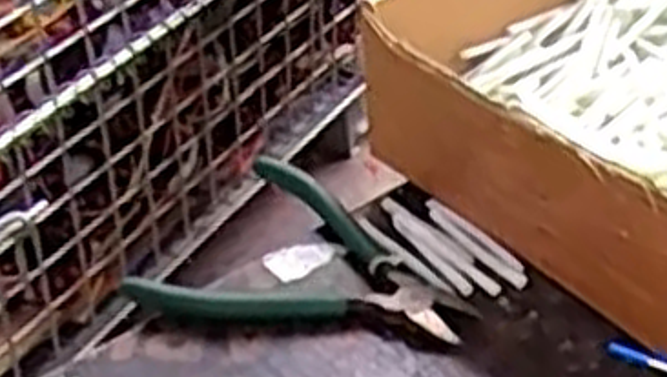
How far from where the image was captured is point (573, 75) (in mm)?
639

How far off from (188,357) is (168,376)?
13 millimetres

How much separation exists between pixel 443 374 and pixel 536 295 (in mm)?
64

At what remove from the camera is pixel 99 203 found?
3.949 feet

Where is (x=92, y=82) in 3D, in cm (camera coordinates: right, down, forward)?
(-20.6, -9.1, 112.5)

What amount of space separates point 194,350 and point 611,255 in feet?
0.60

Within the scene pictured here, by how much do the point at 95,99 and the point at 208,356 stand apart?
2.057ft

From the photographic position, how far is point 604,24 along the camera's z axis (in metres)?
0.67

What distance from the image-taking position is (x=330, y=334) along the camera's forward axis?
1.838 ft

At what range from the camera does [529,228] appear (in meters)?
0.57

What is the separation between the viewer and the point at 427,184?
25.02 inches

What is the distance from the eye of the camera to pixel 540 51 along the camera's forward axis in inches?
26.18

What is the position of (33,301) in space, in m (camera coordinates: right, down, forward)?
(-0.268, 0.101, 1.194)

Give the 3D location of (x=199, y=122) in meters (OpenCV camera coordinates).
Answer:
(-0.133, -0.066, 1.305)

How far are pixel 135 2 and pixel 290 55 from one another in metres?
0.27

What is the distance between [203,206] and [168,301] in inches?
31.11

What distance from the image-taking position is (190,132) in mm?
1295

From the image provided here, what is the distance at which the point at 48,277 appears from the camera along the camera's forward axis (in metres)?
1.19
